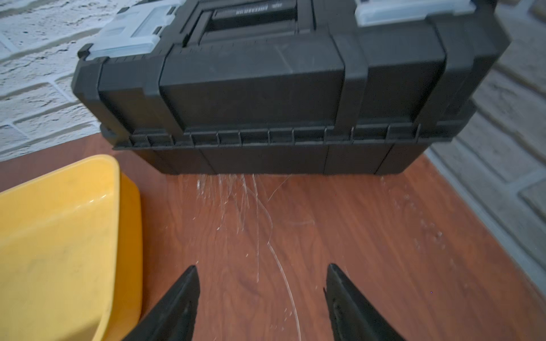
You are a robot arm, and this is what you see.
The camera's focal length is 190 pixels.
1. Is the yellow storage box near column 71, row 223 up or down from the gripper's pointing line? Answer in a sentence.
You'd move down.
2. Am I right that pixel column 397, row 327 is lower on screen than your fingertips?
Yes.
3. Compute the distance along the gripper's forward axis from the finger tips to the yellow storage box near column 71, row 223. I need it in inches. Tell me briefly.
6.9 inches in the pointing direction.
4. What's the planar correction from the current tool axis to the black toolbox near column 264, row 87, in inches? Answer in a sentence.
Move 0.1 inches left and 2.8 inches up.
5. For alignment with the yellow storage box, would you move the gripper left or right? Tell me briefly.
Left, that's it.
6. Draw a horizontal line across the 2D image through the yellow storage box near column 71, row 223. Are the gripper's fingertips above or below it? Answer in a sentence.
In the 2D image, the gripper's fingertips are below the yellow storage box near column 71, row 223.
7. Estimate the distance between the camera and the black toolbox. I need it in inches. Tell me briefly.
About 6.7 inches from the camera.
